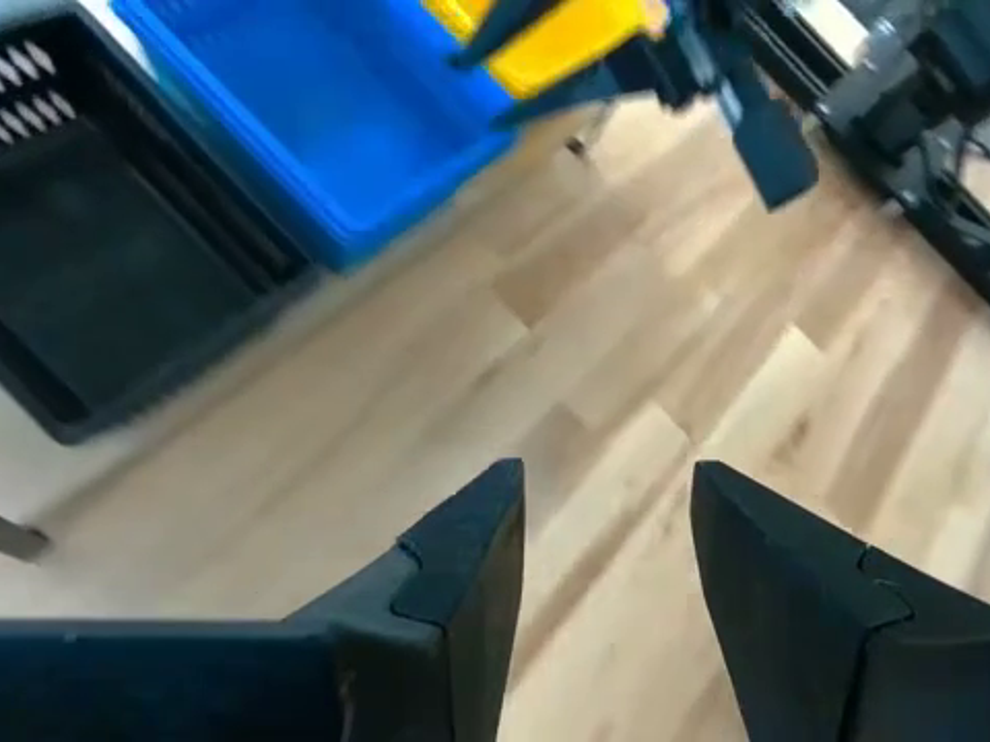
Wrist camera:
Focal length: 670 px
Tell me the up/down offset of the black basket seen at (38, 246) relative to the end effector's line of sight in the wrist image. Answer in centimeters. 0.8 centimetres up
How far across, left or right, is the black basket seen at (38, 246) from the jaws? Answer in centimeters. 25.5 centimetres to the left
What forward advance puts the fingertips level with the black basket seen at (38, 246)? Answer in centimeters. 21.4 centimetres
